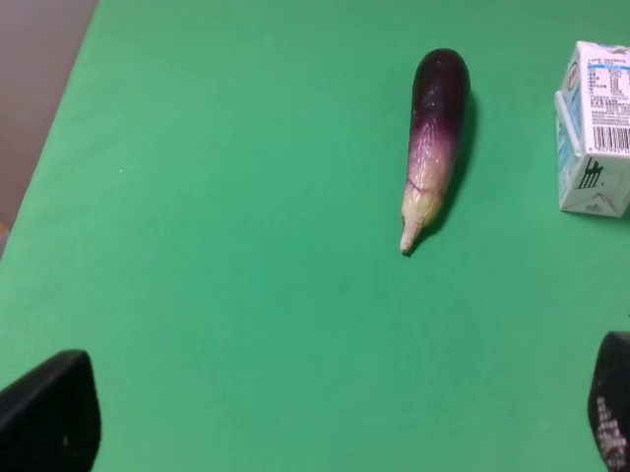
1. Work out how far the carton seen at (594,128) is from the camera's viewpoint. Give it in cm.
37 cm
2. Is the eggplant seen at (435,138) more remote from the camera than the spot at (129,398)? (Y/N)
Y
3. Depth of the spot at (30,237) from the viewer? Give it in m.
0.42 m
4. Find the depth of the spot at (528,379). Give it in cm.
35 cm
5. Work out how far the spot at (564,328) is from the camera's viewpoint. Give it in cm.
37 cm
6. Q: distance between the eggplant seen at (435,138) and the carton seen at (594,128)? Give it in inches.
4 in
